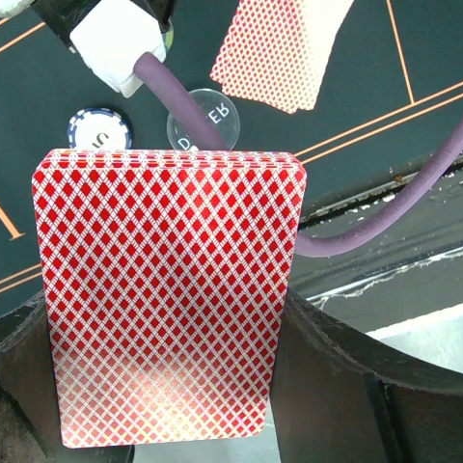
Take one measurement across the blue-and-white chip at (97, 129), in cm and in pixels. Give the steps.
Real span ≈ 4.2 cm
Endpoints: (68, 129), (128, 129)
Span in pixels = 128 - 68 = 60 px
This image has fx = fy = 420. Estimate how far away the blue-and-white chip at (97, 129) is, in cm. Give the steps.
Distance from the camera = focal length * real span / span in pixels = 420 * 4.2 / 60 = 29.4 cm
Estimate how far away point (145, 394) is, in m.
0.12
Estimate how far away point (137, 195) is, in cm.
9.4
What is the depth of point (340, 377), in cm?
7.9
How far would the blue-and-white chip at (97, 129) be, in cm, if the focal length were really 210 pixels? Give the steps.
Distance from the camera = focal length * real span / span in pixels = 210 * 4.2 / 60 = 14.7 cm
